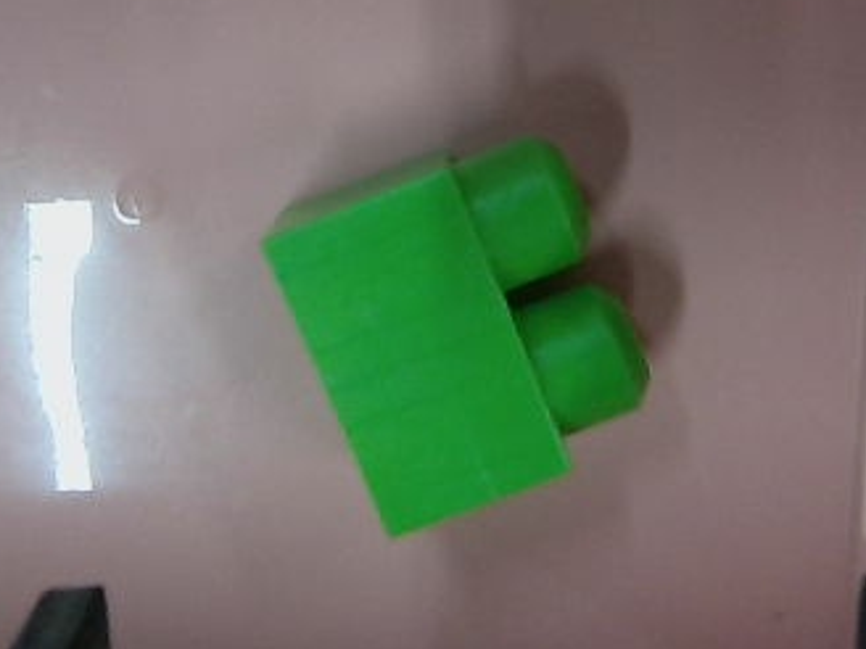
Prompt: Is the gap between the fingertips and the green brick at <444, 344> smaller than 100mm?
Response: yep

